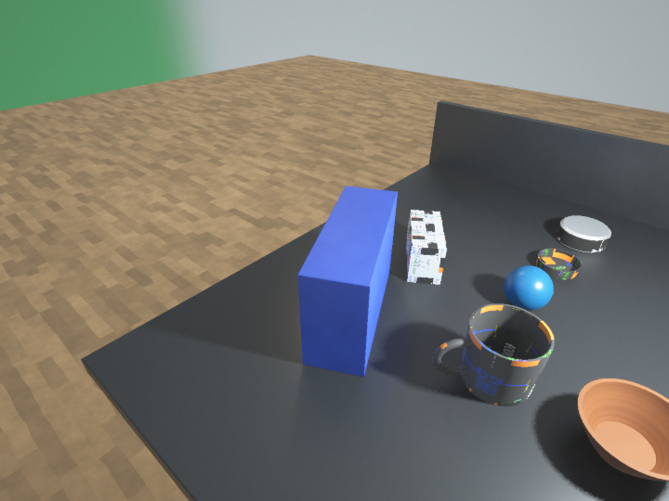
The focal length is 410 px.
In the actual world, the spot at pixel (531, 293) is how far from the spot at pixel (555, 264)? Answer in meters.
0.17

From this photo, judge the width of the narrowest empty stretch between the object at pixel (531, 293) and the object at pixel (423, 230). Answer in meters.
0.09

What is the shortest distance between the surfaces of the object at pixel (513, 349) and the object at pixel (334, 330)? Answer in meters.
0.08

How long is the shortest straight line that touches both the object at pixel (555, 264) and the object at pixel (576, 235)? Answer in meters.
0.04

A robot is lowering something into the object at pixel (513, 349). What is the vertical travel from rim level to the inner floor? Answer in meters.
0.08

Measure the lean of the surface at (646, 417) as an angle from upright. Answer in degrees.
33

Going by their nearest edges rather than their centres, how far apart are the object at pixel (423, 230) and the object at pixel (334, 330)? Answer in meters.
0.03

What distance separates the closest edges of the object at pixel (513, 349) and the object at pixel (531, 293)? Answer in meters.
0.08

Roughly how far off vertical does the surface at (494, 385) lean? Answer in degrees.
3

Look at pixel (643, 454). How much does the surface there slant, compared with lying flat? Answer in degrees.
0

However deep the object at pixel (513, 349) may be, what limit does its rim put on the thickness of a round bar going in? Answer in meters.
0.09

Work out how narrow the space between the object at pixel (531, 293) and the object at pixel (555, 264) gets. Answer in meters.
0.07

